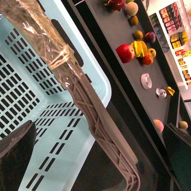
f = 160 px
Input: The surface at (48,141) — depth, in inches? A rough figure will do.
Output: ~12 inches
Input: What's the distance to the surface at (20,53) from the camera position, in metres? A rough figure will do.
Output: ~0.38 metres
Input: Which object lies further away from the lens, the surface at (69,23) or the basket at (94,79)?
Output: The basket at (94,79)
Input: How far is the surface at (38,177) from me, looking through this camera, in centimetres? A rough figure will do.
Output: ~23 centimetres
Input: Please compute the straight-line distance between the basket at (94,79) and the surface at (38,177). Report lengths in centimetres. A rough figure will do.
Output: ~22 centimetres
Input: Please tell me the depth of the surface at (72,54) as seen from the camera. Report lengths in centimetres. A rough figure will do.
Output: ~11 centimetres
